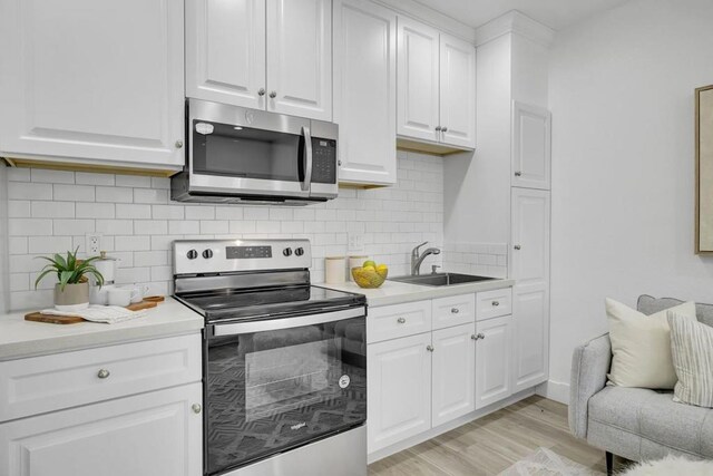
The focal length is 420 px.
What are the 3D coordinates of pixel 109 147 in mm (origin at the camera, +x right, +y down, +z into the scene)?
(-987, -361, 1676)

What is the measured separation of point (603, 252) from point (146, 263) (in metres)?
2.79

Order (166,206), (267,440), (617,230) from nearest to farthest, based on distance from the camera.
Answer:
1. (267,440)
2. (166,206)
3. (617,230)

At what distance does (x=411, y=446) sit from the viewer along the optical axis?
7.98 feet

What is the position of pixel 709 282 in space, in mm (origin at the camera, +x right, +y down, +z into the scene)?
(1969, 249, 2340)

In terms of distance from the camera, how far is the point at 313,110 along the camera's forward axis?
2215 millimetres

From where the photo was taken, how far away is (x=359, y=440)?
6.76 ft

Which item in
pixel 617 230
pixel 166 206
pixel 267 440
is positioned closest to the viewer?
pixel 267 440

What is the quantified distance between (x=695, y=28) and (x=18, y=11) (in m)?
3.30

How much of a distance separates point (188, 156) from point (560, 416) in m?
2.80

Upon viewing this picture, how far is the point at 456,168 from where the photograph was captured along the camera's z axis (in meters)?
3.21

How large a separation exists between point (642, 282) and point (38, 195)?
3291 mm

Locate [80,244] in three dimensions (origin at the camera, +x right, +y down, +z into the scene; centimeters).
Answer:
(-123, 3, 187)

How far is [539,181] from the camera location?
3.01m

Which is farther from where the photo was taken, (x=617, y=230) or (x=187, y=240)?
(x=617, y=230)

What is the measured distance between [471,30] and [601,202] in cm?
150

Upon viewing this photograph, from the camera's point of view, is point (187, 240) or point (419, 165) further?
point (419, 165)

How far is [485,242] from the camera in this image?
2980 millimetres

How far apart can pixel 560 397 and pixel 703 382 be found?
135cm

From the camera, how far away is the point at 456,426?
266 cm

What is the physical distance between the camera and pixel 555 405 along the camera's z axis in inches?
118

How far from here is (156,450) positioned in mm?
1511
